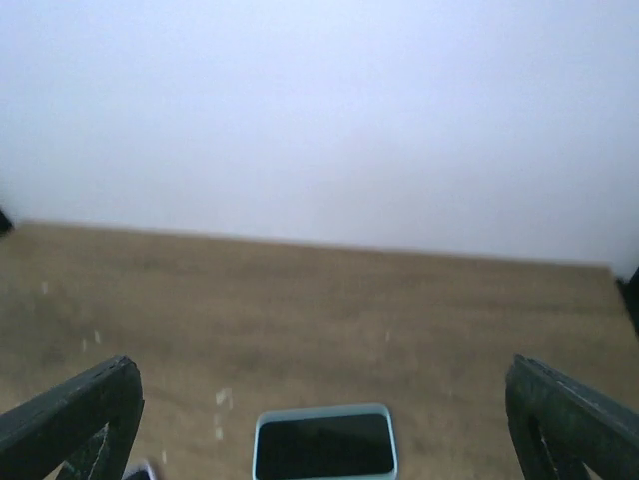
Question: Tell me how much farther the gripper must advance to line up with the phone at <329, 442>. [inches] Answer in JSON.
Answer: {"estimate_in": 8.4}

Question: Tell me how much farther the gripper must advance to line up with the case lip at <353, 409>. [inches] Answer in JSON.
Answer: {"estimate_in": 9.8}

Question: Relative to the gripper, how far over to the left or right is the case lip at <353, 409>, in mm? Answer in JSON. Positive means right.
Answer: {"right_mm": 37}

